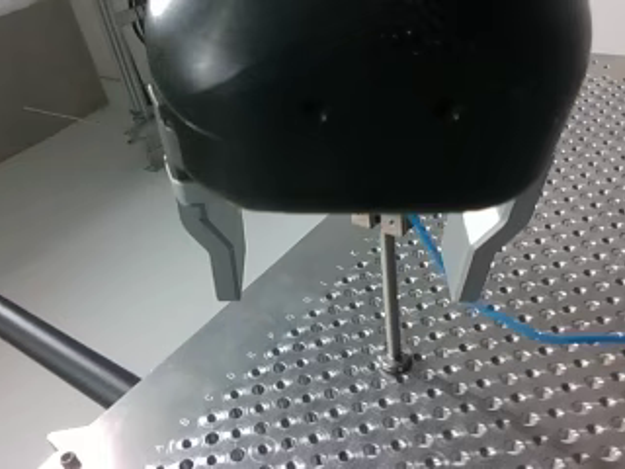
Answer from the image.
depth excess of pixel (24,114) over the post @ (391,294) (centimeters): 215.6
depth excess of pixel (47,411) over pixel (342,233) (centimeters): 83.7
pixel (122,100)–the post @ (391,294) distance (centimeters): 260.3
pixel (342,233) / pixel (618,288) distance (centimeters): 19.7
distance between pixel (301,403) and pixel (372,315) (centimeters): 8.2
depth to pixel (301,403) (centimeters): 34.4
